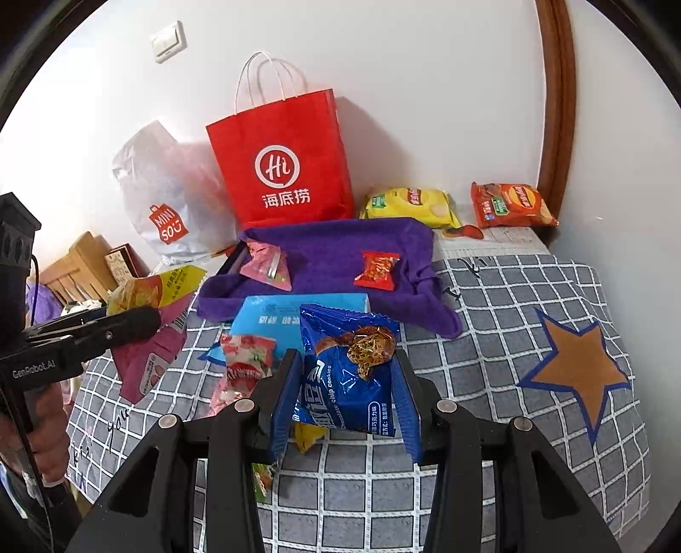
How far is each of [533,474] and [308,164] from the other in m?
0.465

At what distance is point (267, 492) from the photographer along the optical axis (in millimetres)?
184

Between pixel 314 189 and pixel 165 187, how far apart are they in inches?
11.75

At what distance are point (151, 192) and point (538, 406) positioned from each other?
69.5 centimetres

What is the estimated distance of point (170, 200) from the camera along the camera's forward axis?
16.22 inches

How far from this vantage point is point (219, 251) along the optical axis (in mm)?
534

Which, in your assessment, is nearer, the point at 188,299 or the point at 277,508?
the point at 188,299

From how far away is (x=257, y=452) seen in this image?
0.063m

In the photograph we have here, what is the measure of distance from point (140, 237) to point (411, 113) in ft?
2.842

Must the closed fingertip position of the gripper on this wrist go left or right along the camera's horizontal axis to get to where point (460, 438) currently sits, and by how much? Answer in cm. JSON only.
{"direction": "right", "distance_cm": 3.2}

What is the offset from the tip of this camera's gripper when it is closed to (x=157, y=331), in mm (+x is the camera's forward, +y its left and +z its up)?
(2, 118, 11)

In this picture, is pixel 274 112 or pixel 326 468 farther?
pixel 274 112

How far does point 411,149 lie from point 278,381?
1.722 ft

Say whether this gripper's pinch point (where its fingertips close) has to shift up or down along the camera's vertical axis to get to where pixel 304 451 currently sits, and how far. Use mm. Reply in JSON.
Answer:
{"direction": "down", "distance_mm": 114}

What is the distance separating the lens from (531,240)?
41.5cm

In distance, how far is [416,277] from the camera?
32.4 centimetres

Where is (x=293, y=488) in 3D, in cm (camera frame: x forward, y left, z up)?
(18.7, 4.8, -18.3)

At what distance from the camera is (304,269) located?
0.428m

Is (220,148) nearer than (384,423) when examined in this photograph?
No

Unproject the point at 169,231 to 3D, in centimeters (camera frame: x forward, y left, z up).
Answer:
(46.7, 38.5, 12.7)

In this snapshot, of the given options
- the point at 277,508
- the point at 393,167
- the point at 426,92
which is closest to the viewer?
the point at 277,508

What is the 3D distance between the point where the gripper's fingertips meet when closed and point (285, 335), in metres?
0.145

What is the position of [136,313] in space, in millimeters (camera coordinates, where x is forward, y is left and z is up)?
(120, 125, -14)

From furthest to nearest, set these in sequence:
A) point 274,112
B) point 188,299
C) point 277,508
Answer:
point 274,112 → point 277,508 → point 188,299

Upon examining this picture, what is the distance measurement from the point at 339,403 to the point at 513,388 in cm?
22.3

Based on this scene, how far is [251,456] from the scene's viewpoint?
6.4 centimetres

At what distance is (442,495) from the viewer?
44 mm
